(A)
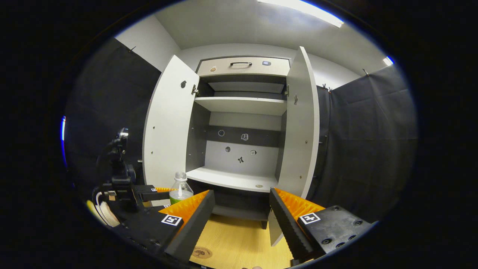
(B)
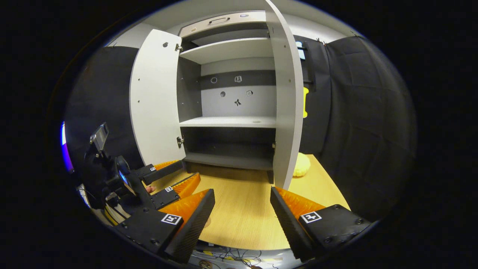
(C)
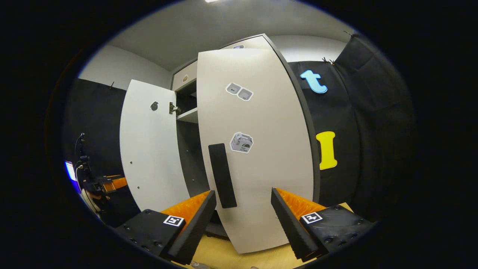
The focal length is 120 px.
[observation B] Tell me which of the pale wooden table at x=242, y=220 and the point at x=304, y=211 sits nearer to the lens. The point at x=304, y=211 is nearer the lens.
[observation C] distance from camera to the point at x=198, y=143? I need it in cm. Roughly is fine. The camera is 56 cm from the point at x=198, y=143.
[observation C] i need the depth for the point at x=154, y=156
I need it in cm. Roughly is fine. Depth: 34 cm.
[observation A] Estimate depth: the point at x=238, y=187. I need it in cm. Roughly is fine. Approximately 48 cm.
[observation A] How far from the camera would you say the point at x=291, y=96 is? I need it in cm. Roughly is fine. I'd estimate 41 cm.
